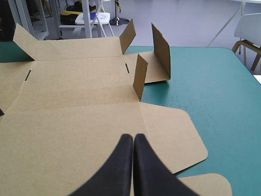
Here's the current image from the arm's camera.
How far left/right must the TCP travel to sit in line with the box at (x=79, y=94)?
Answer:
12.5 centimetres left
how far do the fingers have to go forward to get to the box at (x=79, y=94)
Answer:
37.7 centimetres
